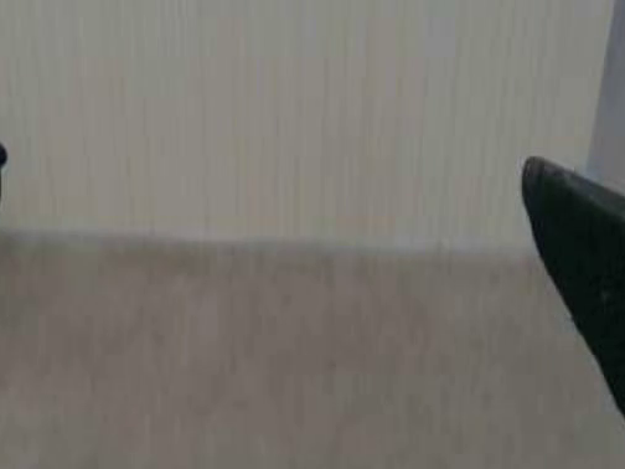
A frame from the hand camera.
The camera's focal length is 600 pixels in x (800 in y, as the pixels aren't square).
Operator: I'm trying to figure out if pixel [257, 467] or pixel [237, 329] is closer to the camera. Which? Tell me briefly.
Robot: Pixel [257, 467], it seems.
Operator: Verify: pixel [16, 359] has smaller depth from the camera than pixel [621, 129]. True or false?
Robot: True
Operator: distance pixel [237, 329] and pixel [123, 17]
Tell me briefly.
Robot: The distance is about 36.0 cm.
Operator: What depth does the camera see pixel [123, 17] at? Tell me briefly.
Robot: 81.6 cm or so.
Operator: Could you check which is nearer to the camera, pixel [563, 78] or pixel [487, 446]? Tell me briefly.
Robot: Going with pixel [487, 446].
